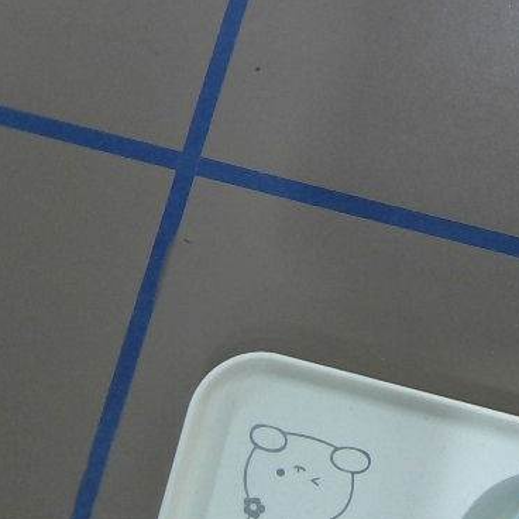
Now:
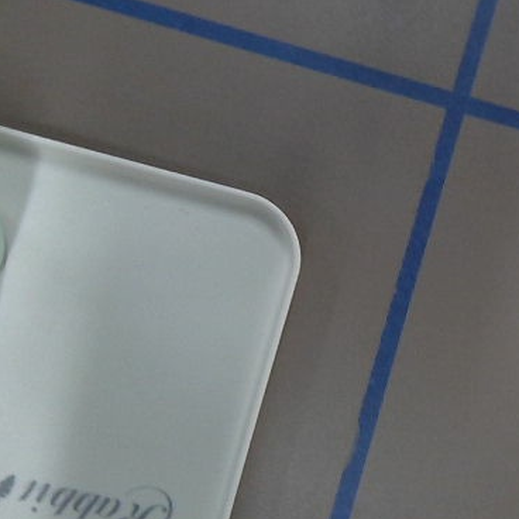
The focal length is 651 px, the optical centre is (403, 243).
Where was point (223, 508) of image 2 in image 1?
out of view
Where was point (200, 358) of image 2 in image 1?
out of view
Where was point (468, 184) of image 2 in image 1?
out of view
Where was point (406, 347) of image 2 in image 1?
out of view
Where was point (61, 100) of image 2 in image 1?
out of view
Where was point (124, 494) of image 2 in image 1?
out of view
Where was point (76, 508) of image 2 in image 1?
out of view
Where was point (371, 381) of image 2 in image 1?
out of view
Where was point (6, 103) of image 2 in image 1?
[501, 379]
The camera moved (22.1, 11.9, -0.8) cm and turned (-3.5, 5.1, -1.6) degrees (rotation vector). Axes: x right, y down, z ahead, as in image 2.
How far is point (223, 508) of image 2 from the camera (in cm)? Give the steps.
Same point in image 1: out of view, so can't triangulate
Estimated depth ~ 33.3 cm
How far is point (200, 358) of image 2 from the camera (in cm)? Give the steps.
Same point in image 1: out of view, so can't triangulate
Estimated depth ~ 33.6 cm
